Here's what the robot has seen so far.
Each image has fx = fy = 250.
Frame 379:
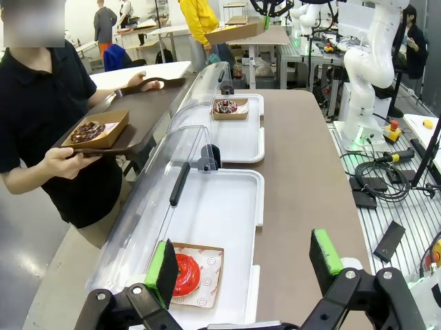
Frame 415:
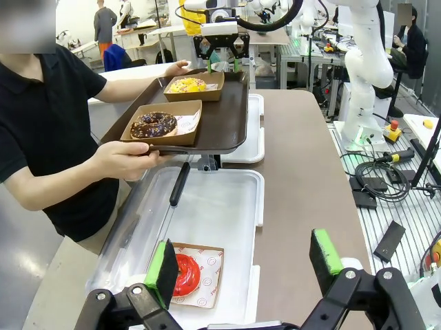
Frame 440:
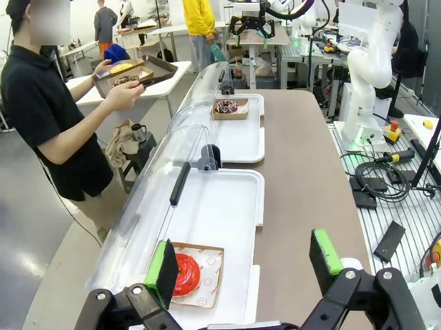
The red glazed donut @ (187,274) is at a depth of 44 cm.
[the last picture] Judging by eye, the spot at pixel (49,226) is 172 cm from the camera.
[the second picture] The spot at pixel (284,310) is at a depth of 40 cm.
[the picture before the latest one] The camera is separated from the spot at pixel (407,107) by 260 cm.
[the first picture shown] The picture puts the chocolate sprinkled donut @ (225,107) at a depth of 92 cm.
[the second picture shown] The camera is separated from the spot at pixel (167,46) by 372 cm.
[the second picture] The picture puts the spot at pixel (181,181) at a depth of 41 cm.
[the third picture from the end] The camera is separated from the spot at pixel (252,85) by 238 cm.
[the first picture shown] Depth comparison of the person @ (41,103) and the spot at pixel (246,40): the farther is the spot at pixel (246,40).
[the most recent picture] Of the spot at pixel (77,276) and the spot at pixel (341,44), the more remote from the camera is the spot at pixel (341,44).
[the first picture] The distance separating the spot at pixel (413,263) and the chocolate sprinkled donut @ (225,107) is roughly 85 cm.
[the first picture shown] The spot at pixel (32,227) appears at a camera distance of 171 cm.
